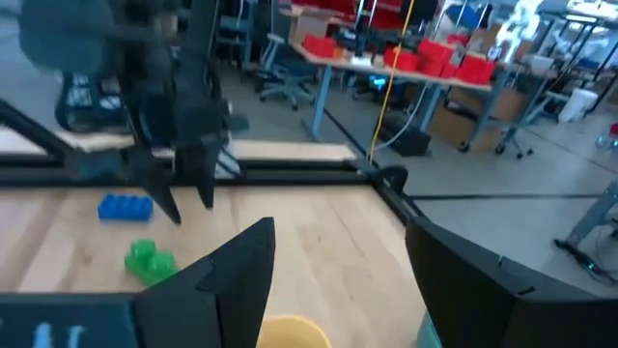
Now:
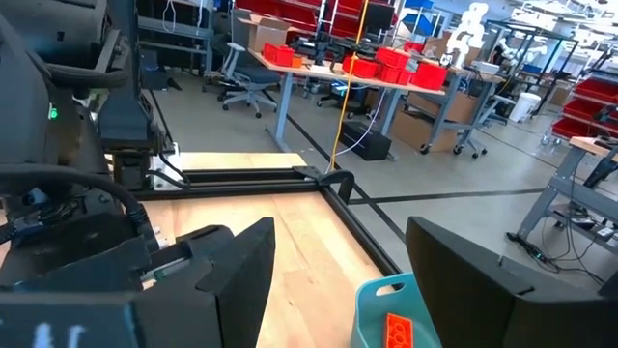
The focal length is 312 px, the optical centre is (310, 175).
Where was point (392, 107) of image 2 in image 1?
[432, 103]
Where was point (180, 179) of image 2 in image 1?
[236, 167]
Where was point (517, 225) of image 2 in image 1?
[566, 232]
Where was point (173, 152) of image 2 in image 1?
[227, 140]
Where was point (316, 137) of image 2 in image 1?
[352, 132]
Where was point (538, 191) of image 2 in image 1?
[593, 197]
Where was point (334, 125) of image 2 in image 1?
[372, 119]
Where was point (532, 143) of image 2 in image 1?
[585, 145]
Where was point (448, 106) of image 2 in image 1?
[493, 103]
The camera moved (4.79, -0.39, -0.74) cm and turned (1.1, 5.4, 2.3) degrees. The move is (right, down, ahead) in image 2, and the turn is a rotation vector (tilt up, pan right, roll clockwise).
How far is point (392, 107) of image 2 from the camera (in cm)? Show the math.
Match in image 1: (432, 103)
Lens distortion: small
Without the rotation = (432, 103) rotated by (-1.1, -5.4, -2.3) degrees = (396, 107)
Disparity in x = 396 - 392 = 4 px, too small to triangulate
Depth by eye ≈ 325.0 cm
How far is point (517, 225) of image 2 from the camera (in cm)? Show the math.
Match in image 1: (566, 232)
Lens distortion: small
Without the rotation = (566, 232) rotated by (-1.1, -5.4, -2.3) degrees = (523, 225)
Disparity in x = 523 - 517 = 6 px, too small to triangulate
Depth by eye ≈ 253.4 cm
